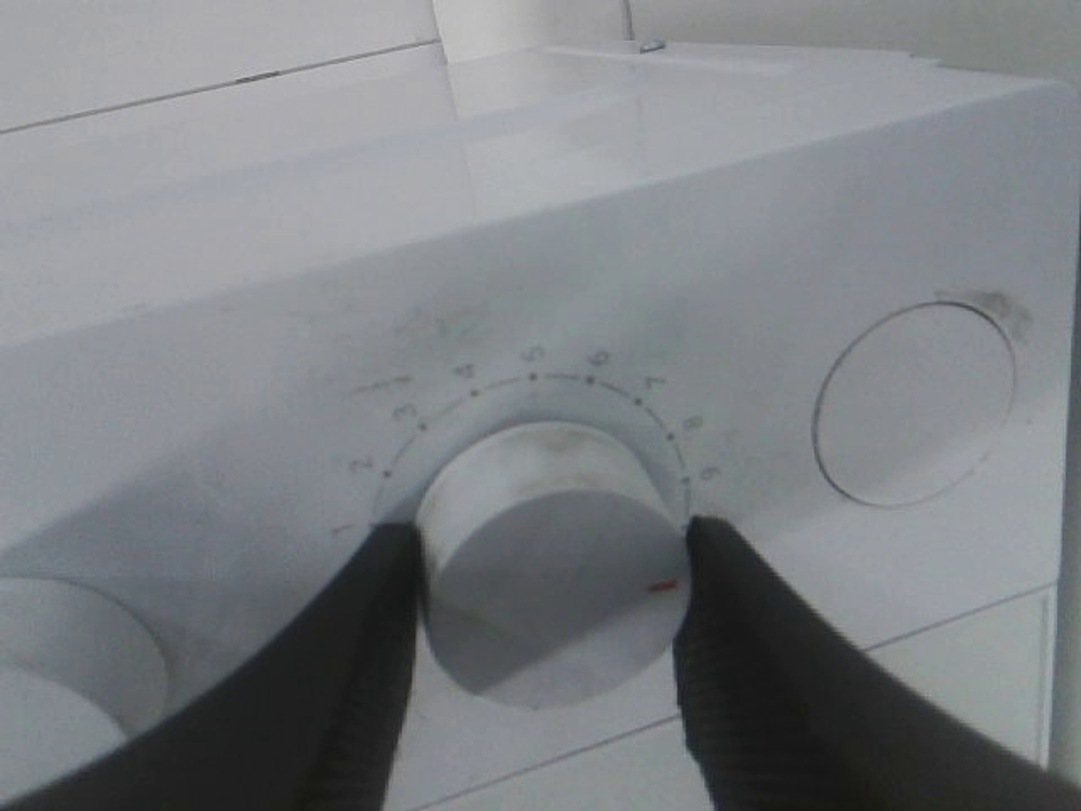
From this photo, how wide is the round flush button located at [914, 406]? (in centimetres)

3.5 cm

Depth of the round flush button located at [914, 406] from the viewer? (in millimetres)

133 mm

